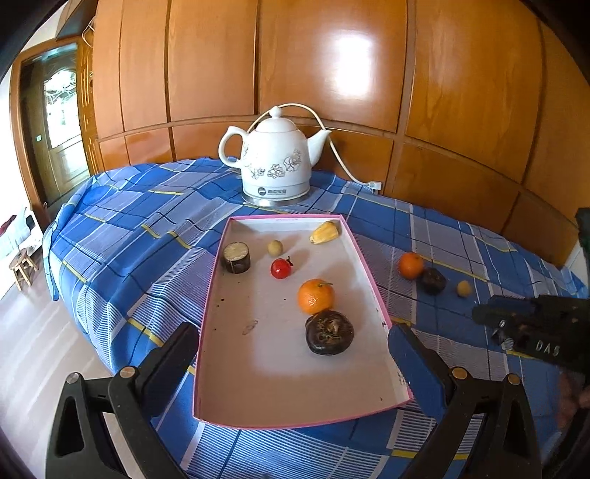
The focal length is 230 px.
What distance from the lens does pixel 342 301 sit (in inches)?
10.62

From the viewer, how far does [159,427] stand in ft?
0.482

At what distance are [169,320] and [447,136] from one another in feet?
2.129

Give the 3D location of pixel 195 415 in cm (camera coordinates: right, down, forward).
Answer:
(-7.8, 12.6, 13.5)

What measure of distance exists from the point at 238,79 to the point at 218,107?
11.8 centimetres

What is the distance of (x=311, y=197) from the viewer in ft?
1.606

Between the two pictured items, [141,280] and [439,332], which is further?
[141,280]

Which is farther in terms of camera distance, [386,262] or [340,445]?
[386,262]

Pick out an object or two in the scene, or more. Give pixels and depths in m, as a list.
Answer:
- small red cherry tomato (281,267): 0.284 m
- stemmed orange mandarin (316,296): 0.236 m
- wrinkly dark brown round fruit (329,332): 0.209 m
- blue plaid cloth (148,228): 0.366 m

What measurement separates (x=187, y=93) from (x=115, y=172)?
1.319 feet

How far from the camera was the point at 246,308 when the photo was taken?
0.848ft

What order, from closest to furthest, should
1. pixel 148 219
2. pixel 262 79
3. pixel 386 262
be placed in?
pixel 386 262 < pixel 148 219 < pixel 262 79

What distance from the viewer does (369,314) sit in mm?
252

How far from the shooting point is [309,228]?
380 mm

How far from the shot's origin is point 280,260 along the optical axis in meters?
0.290

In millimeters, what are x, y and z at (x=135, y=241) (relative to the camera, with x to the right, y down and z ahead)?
(-285, -28, 337)

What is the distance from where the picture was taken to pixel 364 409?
169mm

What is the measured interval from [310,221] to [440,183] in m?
0.387
